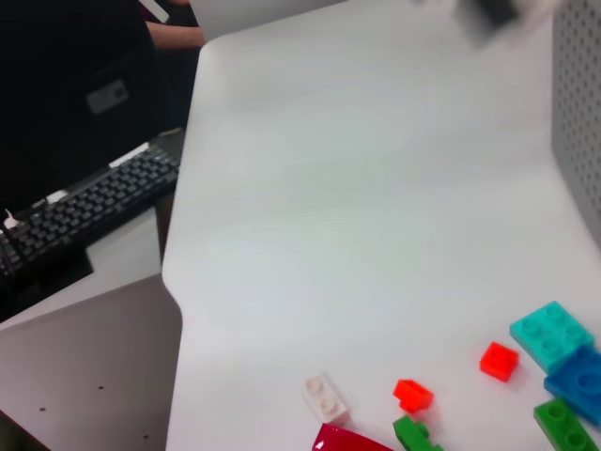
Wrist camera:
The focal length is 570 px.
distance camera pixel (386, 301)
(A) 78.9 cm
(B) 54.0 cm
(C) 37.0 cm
C
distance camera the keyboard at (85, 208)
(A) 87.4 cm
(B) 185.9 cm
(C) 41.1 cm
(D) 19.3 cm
A
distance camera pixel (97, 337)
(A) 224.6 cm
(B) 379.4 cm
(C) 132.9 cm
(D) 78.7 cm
D
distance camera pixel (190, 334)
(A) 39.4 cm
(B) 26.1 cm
A
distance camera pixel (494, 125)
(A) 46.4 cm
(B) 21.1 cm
A
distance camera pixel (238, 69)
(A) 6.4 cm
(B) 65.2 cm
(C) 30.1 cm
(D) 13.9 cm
B
